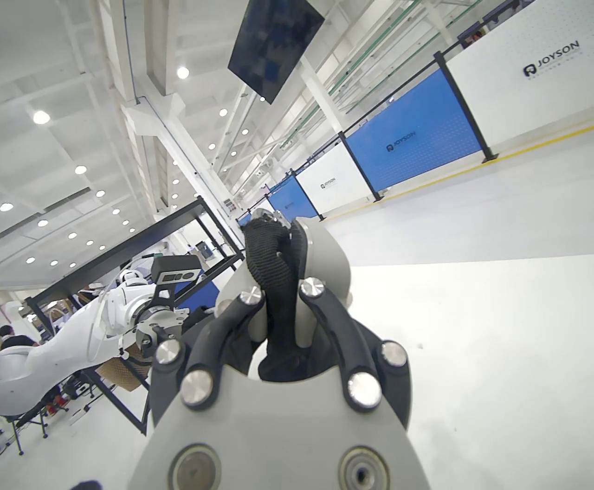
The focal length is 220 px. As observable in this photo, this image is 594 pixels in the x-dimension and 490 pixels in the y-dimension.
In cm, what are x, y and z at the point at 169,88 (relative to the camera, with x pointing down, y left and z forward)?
(-225.2, 176.8, 326.9)

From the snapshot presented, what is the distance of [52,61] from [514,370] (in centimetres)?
405.4

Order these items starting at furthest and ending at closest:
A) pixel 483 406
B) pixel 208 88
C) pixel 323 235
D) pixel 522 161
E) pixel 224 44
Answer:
pixel 208 88 → pixel 224 44 → pixel 522 161 → pixel 483 406 → pixel 323 235

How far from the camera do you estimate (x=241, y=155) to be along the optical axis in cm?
543.7

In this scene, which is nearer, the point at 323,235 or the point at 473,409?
the point at 323,235

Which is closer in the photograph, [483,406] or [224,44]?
[483,406]

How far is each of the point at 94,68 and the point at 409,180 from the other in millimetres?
4420

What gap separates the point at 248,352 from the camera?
89 mm

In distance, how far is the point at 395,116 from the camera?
2.549 metres

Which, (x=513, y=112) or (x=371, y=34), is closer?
(x=513, y=112)

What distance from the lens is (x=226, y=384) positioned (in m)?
0.062

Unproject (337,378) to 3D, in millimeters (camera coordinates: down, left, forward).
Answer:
(41, -15, 63)

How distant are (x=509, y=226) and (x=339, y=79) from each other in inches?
169.53

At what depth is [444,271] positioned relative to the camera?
37.3 cm

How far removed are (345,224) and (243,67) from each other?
2.810 m

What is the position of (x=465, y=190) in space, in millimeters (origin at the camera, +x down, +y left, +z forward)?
(-417, -1631, 1914)

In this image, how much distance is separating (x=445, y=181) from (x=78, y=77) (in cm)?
457.7

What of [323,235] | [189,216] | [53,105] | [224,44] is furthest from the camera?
[224,44]

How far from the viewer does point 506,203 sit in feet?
4.564

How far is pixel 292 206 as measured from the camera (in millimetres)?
4659

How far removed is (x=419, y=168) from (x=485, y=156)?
681 millimetres

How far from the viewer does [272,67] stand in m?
3.079

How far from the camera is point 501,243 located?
1156 mm
